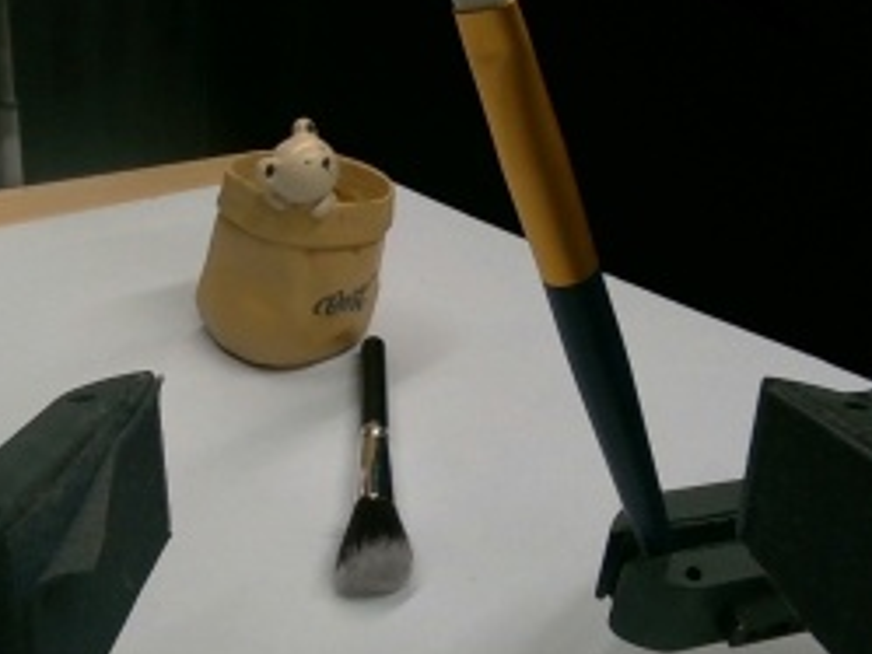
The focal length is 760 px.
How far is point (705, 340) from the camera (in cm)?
45.3
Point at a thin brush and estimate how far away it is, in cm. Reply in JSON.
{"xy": [376, 554], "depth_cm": 23.8}
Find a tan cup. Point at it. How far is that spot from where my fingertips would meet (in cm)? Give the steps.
Where the fingertips would meet: pixel (444, 432), depth ≈ 11.4 cm
Tan cup: pixel (288, 285), depth ≈ 31.8 cm
Forward = object depth - fingertip depth = 31.8 - 11.4 = 20.4 cm
Right of the fingertips ≈ -4.8 cm
Down from the fingertips ≈ -4.8 cm
Distance = √(forward² + right² + down²) = √(20.4² + (-4.8)² + (-4.8)²) = 21.5 cm
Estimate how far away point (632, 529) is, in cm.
14.6
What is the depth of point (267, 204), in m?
0.305
